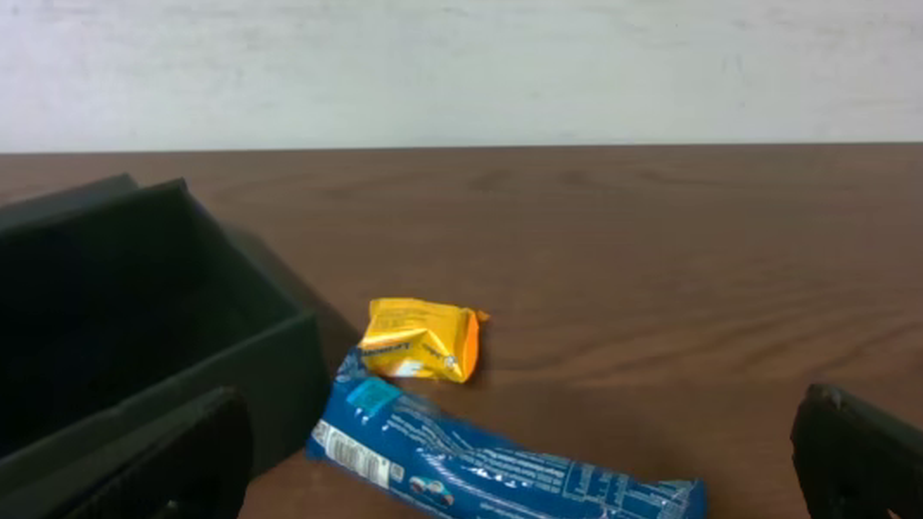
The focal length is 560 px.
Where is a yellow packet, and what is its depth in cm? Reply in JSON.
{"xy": [417, 345], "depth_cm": 30.8}
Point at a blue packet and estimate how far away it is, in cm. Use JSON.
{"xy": [498, 490], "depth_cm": 22.2}
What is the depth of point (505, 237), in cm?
45.0
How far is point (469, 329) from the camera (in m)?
0.32
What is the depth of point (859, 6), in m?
0.56
